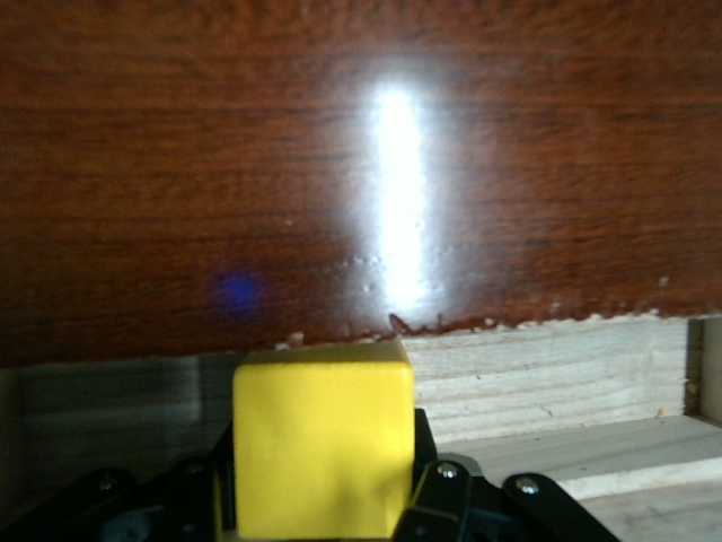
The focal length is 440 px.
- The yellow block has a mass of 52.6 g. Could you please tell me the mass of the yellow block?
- The yellow block has a mass of 52.6 g.
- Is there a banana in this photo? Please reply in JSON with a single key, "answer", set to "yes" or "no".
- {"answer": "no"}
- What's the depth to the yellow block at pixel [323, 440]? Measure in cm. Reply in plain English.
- Depth: 12 centimeters.
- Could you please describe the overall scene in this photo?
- A black gripper is holding a smooth yellow block near the bottom of the view. Above it is a glossy reddish-brown wooden surface with a chipped lower edge and a bright light reflection. Behind the block, there is a pale, unpolished wooden interior that looks like an open drawer or box.
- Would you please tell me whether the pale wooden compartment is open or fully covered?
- Partly open
